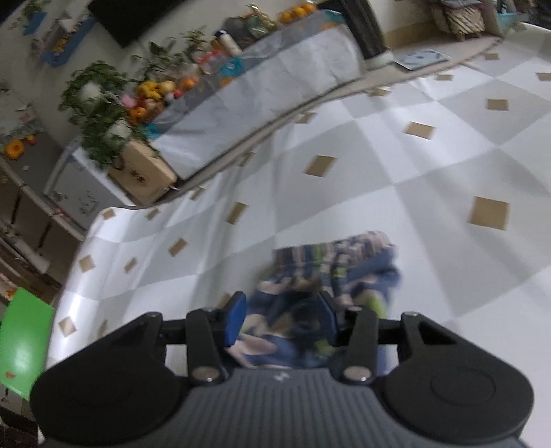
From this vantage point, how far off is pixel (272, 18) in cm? About 104.8 cm.
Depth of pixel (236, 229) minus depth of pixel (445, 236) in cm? About 19.9 cm.
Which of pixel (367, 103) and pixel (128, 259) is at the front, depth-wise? Pixel (367, 103).
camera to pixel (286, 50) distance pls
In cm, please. About 99.5 cm.
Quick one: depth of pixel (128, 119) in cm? About 121.1 cm.
